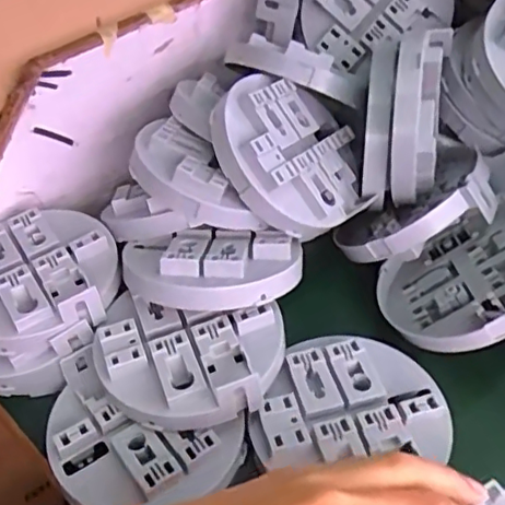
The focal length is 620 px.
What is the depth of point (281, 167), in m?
0.357
